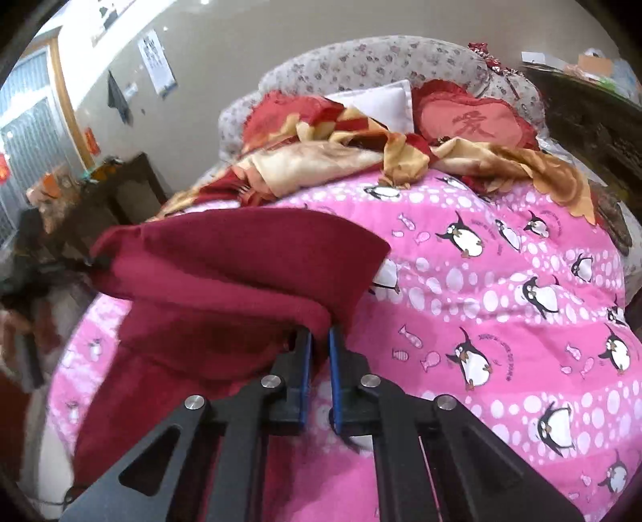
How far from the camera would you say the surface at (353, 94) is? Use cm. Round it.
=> 66 centimetres
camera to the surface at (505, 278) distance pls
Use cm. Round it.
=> 20 centimetres
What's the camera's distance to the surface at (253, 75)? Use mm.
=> 950 millimetres
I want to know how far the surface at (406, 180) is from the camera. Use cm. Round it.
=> 31 centimetres
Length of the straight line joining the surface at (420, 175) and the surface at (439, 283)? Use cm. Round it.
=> 18 centimetres
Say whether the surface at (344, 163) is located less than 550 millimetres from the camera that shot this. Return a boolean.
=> true
